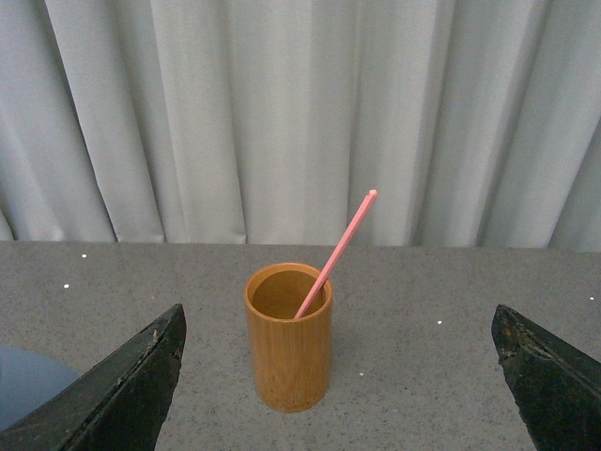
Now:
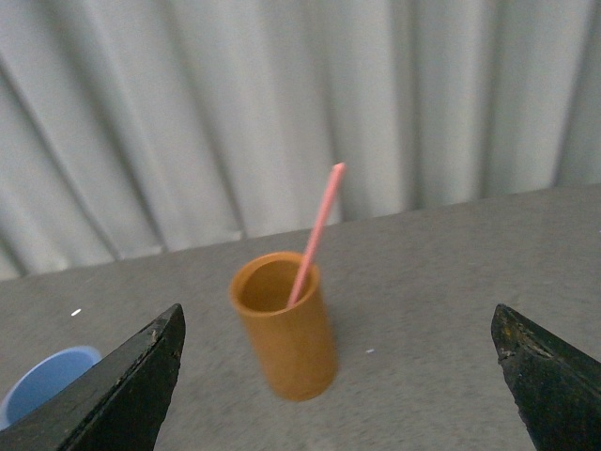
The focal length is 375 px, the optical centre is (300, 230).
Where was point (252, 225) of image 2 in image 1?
[257, 232]
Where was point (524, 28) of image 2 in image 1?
[547, 97]
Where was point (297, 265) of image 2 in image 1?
[312, 278]
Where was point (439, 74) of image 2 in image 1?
[462, 123]
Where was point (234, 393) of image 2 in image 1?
[222, 394]
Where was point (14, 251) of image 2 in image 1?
[10, 212]
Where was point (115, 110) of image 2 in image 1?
[149, 94]
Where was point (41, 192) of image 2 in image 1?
[55, 159]
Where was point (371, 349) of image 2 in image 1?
[362, 373]
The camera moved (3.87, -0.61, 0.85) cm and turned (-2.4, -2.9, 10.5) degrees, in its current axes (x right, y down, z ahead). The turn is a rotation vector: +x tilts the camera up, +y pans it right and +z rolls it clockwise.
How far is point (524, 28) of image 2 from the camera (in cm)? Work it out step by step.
In image 1: (547, 97)
Lens distortion: small
Corrected for the turn = (547, 97) rotated by (2.4, 2.9, -10.5) degrees = (548, 27)
Disparity in x = 548 - 524 = 24 px
Pixels from centre = 548 - 300 = 248 px
Depth = (focal length · move right - pixels from centre · move ahead) / disparity = (375 · 3.87 - 248 · 0.85) / 24 = (1451.25 - 210.8) / 24 = 1240.45 / 24 = 51.7 cm
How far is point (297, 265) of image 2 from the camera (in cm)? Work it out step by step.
In image 1: (312, 278)
Lens distortion: small
Corrected for the turn = (312, 278) rotated by (2.4, 2.9, -10.5) degrees = (338, 258)
Disparity in x = 338 - 297 = 41 px
Pixels from centre = 338 - 300 = 38 px
Depth = (focal length · move right - pixels from centre · move ahead) / disparity = (375 · 3.87 - 38 · 0.85) / 41 = (1451.25 - 32.3) / 41 = 1418.95 / 41 = 34.6 cm
